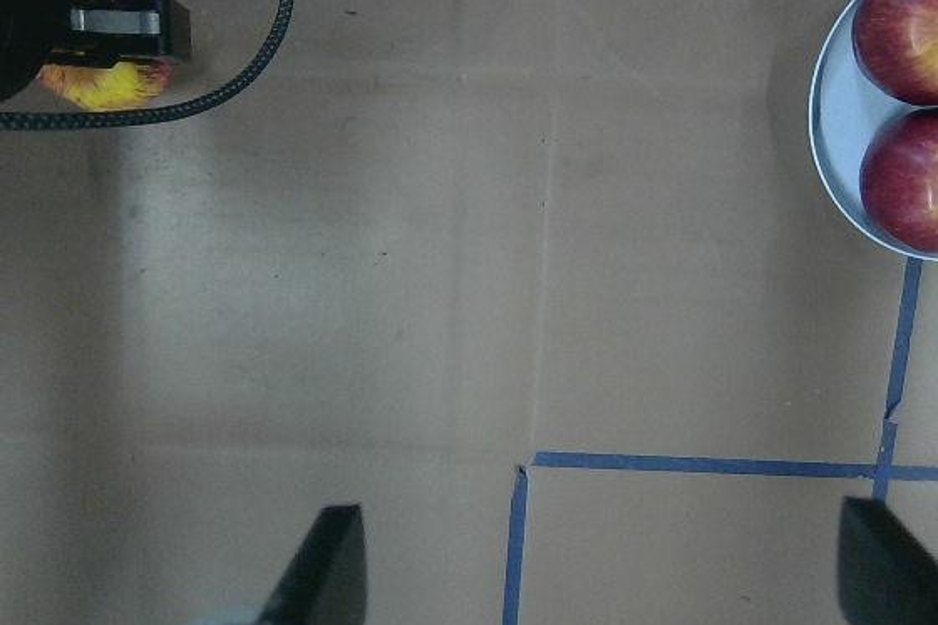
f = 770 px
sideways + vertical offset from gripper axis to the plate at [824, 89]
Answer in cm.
Right: 15.5 cm, then up: 11.9 cm.
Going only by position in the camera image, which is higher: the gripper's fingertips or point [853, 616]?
The gripper's fingertips.
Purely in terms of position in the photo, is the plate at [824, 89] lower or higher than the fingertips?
Higher.
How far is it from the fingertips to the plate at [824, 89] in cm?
36.5 cm.
